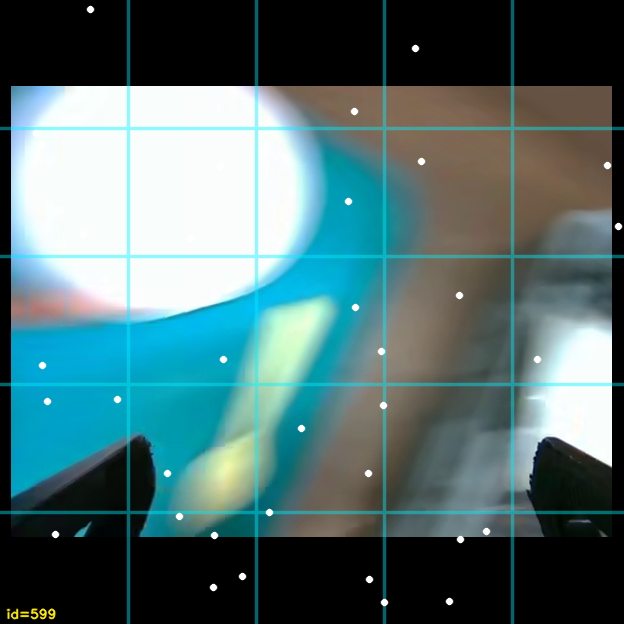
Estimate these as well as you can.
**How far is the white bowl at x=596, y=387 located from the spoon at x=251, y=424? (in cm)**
27.9

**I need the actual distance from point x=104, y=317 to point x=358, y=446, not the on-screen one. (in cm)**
20.3

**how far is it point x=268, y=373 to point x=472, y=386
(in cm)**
14.4

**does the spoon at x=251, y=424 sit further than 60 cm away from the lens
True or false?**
False.

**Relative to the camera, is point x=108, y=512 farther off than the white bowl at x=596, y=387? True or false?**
False.

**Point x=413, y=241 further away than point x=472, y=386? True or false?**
True.

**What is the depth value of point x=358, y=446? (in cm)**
30.2

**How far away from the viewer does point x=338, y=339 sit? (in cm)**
30.8

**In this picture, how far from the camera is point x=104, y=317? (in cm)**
29.3

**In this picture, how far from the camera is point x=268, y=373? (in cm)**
29.8

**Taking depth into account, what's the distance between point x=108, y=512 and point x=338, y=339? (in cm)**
23.5

